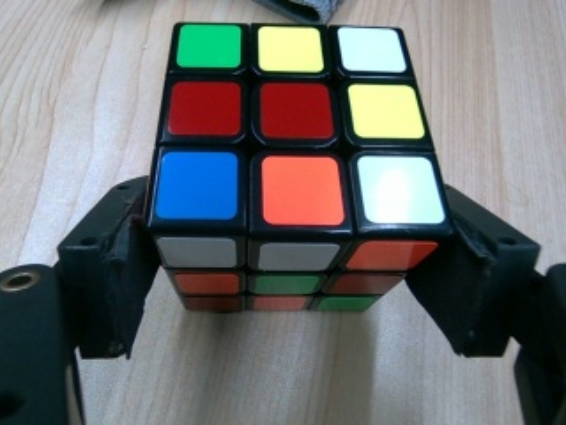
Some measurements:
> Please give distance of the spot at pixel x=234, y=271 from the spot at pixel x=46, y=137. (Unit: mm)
About 106 mm.
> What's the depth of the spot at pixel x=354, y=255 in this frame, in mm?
The spot at pixel x=354, y=255 sits about 76 mm away.
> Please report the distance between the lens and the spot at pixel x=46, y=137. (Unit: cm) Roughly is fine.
Roughly 14 cm.
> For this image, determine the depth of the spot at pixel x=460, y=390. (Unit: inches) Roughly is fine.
It's about 4 in away.
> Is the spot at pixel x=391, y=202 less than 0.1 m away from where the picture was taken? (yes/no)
Yes
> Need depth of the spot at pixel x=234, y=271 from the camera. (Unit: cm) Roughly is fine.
It's roughly 8 cm from the lens.
